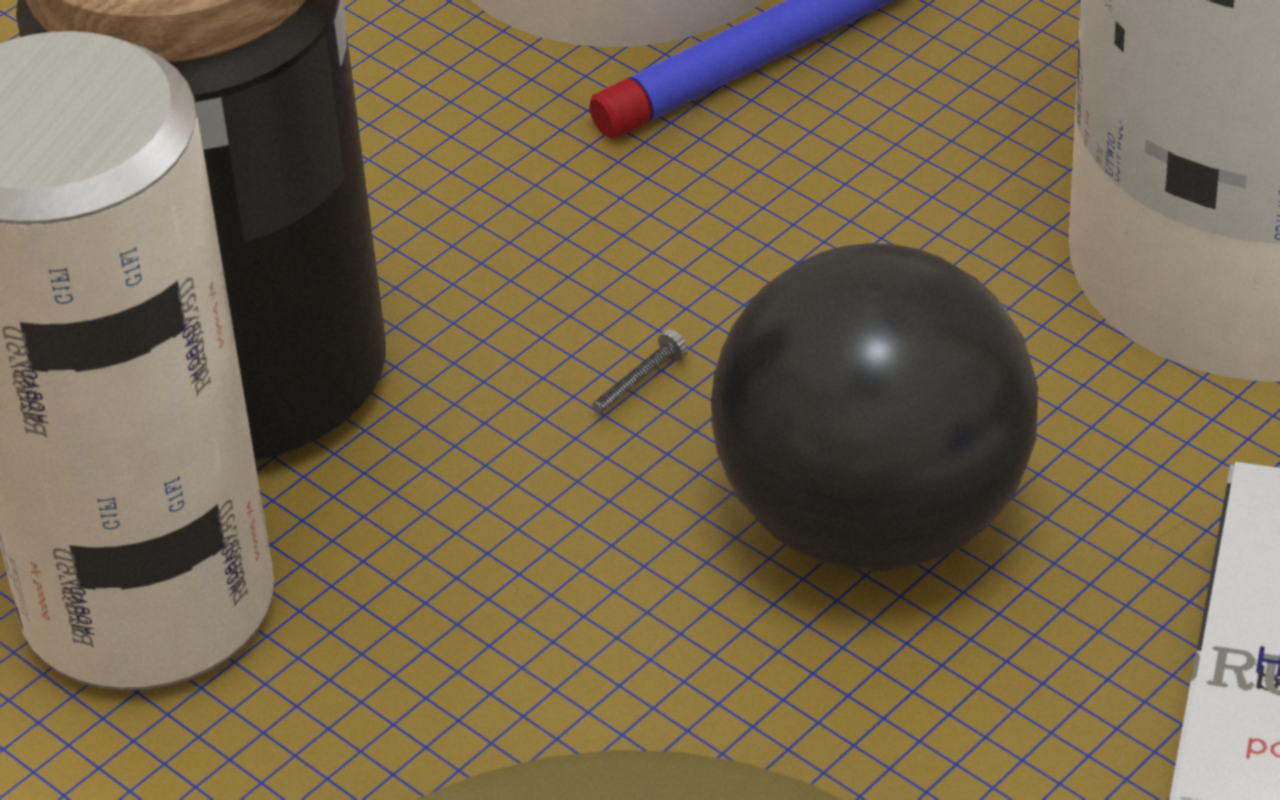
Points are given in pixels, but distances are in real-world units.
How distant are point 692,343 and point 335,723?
131mm

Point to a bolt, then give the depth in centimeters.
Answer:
(666,350), 79.0 centimeters

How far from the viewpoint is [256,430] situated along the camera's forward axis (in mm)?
763

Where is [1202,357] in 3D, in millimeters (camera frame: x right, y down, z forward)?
(122, -9, 782)

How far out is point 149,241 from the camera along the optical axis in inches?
25.65

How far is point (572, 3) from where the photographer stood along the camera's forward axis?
0.868 meters

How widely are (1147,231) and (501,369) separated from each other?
145mm

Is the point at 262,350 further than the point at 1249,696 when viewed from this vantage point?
Yes

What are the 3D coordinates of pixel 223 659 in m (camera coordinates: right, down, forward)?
(-0.085, 0.053, 0.730)

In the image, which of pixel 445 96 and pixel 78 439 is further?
pixel 445 96

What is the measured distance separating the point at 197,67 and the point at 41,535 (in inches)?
3.78

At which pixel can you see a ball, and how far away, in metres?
(874, 407), 0.700 metres

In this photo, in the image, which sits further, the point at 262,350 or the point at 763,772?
the point at 262,350

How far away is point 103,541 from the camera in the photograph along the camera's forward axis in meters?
0.696

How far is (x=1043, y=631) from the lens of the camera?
2.402ft

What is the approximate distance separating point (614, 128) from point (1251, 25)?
181 millimetres

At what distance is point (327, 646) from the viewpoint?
0.738 meters

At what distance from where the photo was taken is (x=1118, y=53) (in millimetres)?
747

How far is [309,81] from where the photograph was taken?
71.4cm
